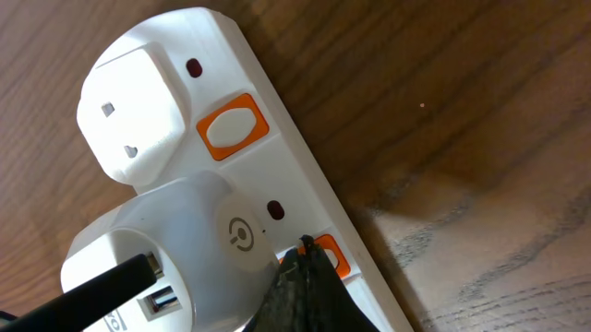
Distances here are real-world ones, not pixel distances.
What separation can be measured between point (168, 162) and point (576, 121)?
0.128m

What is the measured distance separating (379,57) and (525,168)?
5.7 cm

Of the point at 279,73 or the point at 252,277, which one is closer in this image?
the point at 252,277

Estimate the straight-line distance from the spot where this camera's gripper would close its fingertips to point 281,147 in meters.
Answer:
0.041

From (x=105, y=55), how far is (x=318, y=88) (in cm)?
7.9

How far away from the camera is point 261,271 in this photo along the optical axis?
0.082m

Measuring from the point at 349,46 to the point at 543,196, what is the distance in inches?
3.05

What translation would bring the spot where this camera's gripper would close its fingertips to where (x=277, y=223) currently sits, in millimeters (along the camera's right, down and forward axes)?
(-5, -15, 6)

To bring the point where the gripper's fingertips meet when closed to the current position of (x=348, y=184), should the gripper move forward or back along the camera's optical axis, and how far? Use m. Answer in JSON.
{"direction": "forward", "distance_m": 0.018}

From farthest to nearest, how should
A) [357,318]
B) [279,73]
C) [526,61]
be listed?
[279,73] → [526,61] → [357,318]

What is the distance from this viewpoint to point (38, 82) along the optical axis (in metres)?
0.167

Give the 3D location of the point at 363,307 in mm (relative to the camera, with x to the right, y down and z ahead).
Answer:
(24, 48, 99)

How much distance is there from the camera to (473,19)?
8.9 centimetres

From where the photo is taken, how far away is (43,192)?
0.186m

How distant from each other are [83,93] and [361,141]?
108mm

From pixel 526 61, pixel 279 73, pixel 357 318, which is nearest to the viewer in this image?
pixel 357 318

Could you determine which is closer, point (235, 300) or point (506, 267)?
point (235, 300)

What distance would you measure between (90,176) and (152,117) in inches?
3.65

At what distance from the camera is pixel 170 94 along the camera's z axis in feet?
0.323

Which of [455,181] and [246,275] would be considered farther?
[455,181]

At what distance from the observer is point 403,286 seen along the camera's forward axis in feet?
0.371

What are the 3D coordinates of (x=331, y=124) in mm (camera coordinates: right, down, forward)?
(14, -15, 111)

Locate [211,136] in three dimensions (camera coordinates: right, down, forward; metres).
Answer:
(-0.027, -0.009, 0.102)

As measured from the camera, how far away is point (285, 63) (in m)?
0.112

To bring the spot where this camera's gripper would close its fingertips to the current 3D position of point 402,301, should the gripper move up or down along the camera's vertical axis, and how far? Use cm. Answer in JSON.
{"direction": "down", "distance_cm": 1.8}

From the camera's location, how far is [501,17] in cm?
8.6

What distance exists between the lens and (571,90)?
0.084 meters
